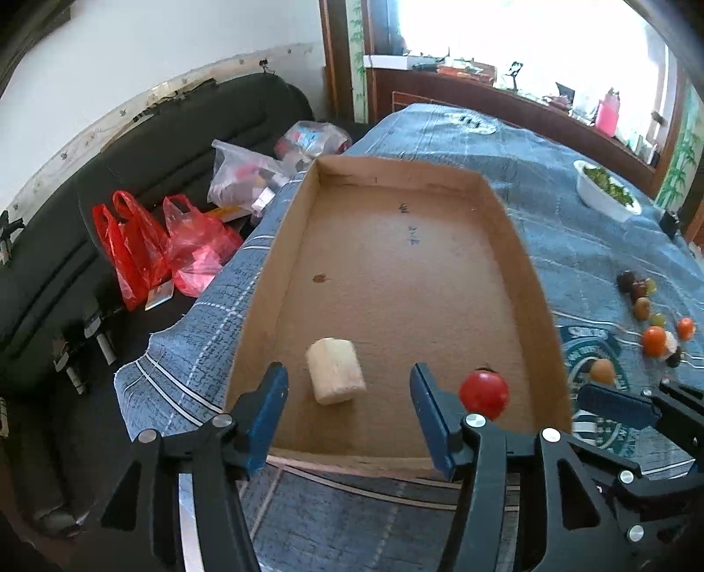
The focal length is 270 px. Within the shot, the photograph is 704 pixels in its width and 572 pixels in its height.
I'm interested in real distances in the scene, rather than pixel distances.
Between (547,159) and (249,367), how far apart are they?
2.087 feet

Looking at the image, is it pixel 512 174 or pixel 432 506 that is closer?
pixel 432 506

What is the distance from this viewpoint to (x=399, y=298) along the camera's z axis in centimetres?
20.7

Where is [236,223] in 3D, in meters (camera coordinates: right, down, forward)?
(-0.348, -0.228, 0.766)

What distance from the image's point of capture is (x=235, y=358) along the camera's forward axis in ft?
0.453

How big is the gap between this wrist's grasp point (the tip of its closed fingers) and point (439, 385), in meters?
0.073

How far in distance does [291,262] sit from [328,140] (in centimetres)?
76.4

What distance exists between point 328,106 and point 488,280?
4.809 feet

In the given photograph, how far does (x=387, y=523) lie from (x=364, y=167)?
33.3 centimetres

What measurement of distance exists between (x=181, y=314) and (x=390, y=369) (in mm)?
654

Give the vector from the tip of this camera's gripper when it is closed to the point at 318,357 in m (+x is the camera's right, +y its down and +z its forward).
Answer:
(-0.017, -0.001, 0.019)

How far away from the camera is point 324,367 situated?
0.146 metres

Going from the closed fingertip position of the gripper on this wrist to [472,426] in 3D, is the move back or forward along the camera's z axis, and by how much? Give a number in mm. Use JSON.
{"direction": "back", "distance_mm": 59}

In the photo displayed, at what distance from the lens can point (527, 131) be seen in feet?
1.543

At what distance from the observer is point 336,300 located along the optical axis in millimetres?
207

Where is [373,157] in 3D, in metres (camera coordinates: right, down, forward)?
(0.028, -0.163, 0.285)

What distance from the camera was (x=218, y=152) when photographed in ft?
2.353

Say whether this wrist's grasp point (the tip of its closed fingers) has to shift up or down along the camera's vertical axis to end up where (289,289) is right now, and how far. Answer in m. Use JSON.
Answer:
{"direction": "up", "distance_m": 0.041}

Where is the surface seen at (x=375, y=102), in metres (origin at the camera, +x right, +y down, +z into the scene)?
(0.120, -0.884, 0.997)

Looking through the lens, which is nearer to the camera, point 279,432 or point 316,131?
point 279,432

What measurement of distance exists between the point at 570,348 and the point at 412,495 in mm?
175

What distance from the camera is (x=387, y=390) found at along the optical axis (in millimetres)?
165

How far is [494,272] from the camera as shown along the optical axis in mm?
224

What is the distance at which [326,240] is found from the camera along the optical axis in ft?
0.812

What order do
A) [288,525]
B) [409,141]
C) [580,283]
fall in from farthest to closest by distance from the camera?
[409,141] > [580,283] > [288,525]

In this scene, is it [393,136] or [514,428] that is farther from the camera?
[393,136]

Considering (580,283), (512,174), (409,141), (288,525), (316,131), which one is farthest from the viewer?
(316,131)
